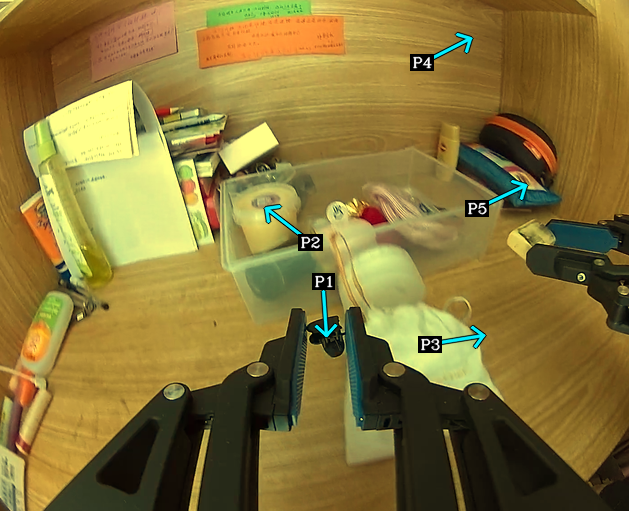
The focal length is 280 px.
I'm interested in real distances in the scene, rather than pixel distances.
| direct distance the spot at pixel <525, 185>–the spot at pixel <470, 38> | 28.0 cm. |
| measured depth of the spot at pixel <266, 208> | 25.5 cm. |
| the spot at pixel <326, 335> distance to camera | 11.6 cm. |
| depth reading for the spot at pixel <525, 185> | 29.4 cm. |
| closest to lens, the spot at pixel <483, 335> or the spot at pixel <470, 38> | The spot at pixel <483, 335>. |
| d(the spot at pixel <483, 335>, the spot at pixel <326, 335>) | 16.1 cm. |
